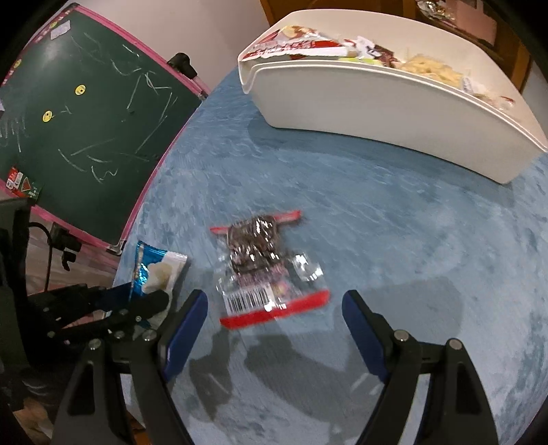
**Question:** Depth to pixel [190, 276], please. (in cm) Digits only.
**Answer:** 17.6

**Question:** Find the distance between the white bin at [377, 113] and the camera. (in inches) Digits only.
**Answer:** 5.3

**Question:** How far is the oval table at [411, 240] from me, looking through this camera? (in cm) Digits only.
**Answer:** 13.6

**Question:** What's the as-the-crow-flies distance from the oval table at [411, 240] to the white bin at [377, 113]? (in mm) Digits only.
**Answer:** 105

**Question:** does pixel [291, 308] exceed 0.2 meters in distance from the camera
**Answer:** No

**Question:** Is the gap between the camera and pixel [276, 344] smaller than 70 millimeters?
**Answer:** No

